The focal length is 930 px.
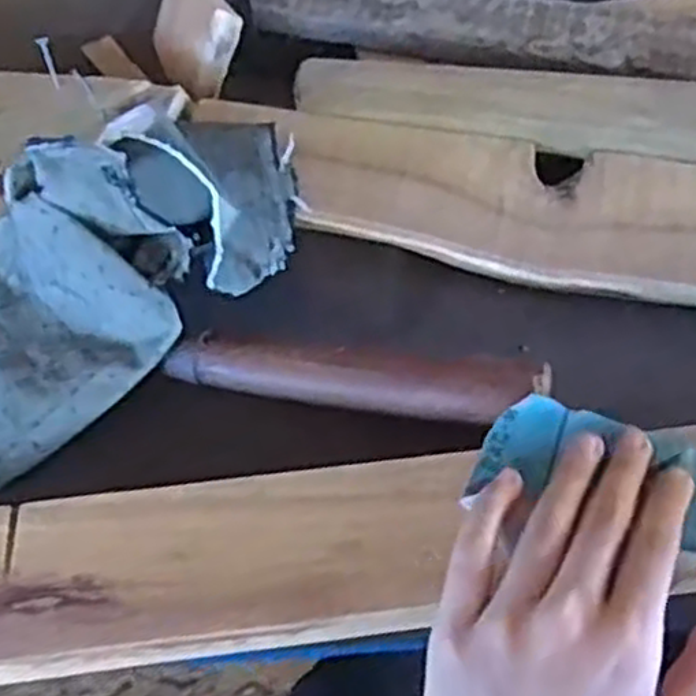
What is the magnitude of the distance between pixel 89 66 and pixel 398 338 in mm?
252

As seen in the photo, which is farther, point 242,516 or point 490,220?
point 490,220

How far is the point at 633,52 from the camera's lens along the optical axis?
0.477 meters

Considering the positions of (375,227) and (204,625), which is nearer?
(204,625)

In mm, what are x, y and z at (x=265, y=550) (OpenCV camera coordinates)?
(-28, 73, 347)

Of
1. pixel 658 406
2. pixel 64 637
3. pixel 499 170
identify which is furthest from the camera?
pixel 499 170

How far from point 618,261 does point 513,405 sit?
0.099 metres

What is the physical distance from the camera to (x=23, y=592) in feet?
1.127

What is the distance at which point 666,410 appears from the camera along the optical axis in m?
0.396

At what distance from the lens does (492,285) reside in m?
0.428

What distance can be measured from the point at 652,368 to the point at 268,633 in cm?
19.6

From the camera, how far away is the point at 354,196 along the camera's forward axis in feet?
1.434

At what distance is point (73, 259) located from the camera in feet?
1.281

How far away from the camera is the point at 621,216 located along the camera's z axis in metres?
0.418

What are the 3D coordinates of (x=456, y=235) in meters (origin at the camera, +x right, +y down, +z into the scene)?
(0.050, -0.051, 0.423)

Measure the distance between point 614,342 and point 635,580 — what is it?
14.0cm

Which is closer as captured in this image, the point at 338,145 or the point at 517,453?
the point at 517,453

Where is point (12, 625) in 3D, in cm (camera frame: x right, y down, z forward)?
(-11.1, 9.3, 33.5)

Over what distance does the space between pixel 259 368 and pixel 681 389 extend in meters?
0.183

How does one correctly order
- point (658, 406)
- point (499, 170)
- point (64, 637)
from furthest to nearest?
point (499, 170) > point (658, 406) > point (64, 637)

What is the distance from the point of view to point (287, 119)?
448 millimetres

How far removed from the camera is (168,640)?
1.091 feet

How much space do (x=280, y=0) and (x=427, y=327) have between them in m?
0.206
